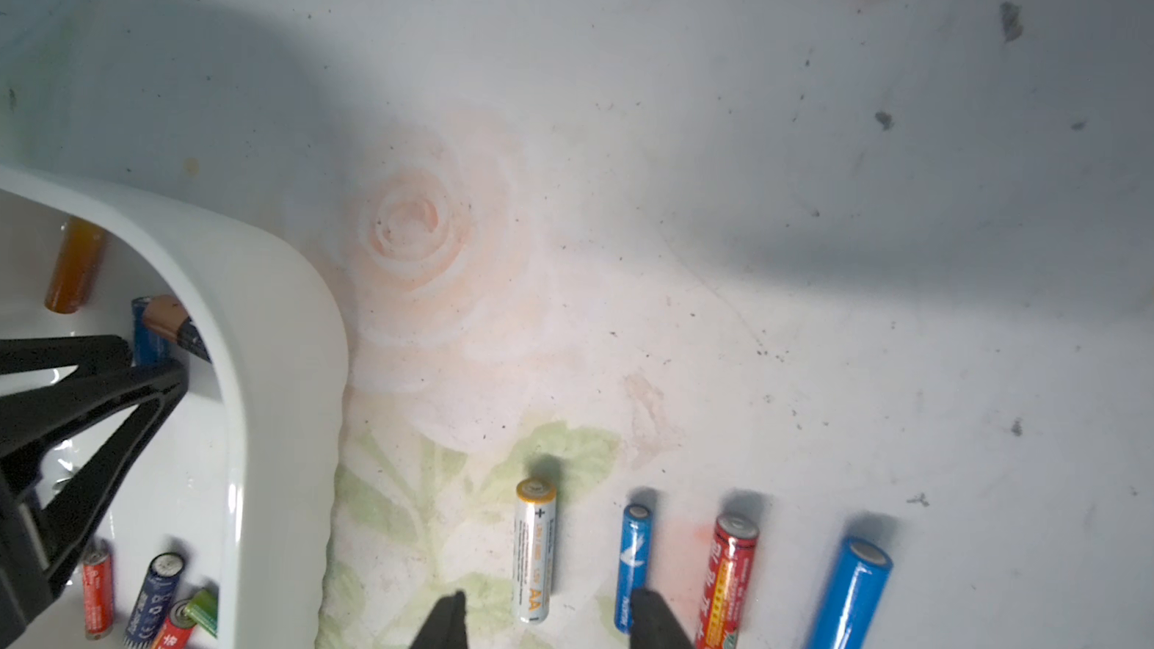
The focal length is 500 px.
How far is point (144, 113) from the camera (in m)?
0.186
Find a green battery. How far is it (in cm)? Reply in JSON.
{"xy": [203, 601], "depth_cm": 22.3}
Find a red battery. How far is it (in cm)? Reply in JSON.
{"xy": [737, 534], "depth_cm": 16.0}
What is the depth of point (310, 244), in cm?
18.2
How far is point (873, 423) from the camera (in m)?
0.153
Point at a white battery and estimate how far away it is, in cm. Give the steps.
Position in the image: (536, 494)
Endpoints: (530, 622), (537, 479)
Apparent size = √((537 − 530)² + (622 − 479)²) = 143 px
Actual size ≈ 5.0 cm
Distance = focal length × actual size / apparent size = 500 × 5.0 / 143 = 17.5 cm
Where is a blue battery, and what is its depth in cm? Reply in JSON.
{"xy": [864, 564], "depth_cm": 15.1}
